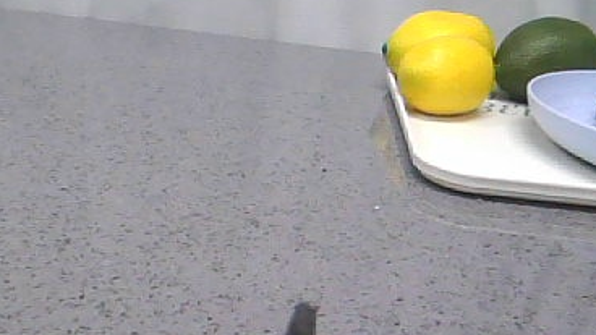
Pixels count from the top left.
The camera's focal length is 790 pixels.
Is the lemon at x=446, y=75 wider than 0.09 m across? Return JSON.
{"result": false}
If the tray at x=493, y=151 had to go to where the lemon at x=446, y=75 is, what would the move be in the camera's left/right, up/down and forward/back directions? Use meters. Count right and up and forward as positive. Return JSON.
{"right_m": -0.024, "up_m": 0.055, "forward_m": 0.031}
